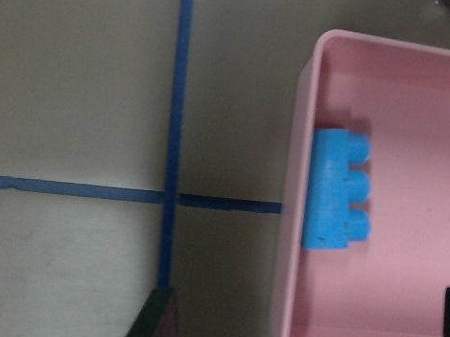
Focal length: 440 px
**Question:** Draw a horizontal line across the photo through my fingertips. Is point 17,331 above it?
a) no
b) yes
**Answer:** a

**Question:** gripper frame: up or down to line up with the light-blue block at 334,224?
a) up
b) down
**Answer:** b

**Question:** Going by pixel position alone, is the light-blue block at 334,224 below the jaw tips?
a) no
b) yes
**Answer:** a

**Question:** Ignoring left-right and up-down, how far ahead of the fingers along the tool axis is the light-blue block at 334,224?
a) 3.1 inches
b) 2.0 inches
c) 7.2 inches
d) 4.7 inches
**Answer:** c

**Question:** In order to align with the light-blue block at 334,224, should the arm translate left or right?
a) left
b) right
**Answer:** b

